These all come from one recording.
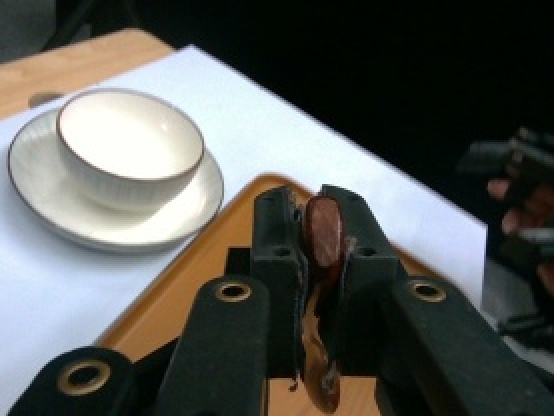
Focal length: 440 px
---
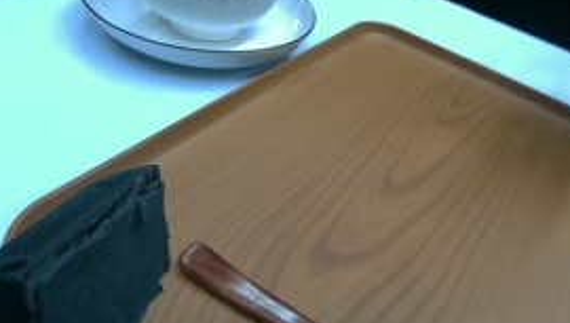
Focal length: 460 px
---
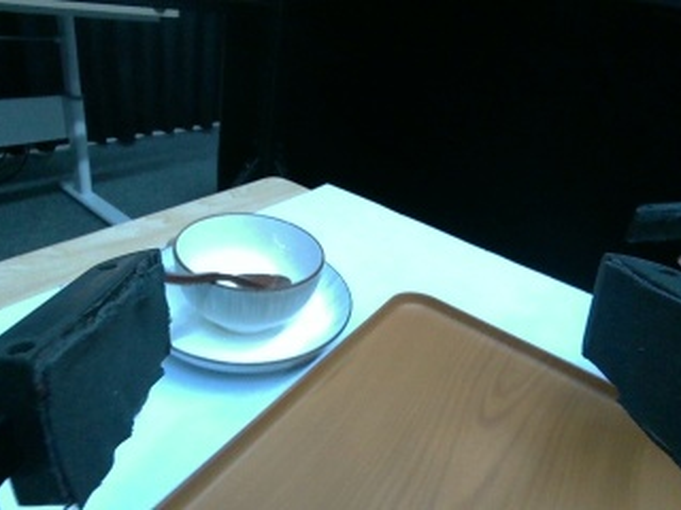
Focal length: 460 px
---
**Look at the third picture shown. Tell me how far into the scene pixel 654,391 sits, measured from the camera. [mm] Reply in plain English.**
79 millimetres, roughly.

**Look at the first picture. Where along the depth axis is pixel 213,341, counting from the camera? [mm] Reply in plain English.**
Somewhere near 61 millimetres.

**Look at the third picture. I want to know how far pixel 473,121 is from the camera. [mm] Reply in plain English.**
It's 1173 millimetres away.

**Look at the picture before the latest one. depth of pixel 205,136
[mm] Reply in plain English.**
Maybe 292 millimetres.

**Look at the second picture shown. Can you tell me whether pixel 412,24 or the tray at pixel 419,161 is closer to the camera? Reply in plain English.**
The tray at pixel 419,161 is closer.

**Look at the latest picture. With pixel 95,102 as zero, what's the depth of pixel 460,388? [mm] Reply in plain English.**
Roughly -1695 millimetres.

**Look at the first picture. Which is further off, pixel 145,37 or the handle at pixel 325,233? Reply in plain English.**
My answer is pixel 145,37.

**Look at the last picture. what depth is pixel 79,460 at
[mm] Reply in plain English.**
Roughly 65 millimetres from the viewpoint.

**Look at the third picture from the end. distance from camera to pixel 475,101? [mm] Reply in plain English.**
It's roughly 1043 millimetres from the lens.

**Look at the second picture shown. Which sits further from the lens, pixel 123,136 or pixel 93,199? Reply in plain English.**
pixel 123,136

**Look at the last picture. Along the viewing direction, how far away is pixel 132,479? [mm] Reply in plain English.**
Maybe 260 millimetres.

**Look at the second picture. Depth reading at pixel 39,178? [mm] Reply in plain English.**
It's roughly 250 millimetres from the lens.

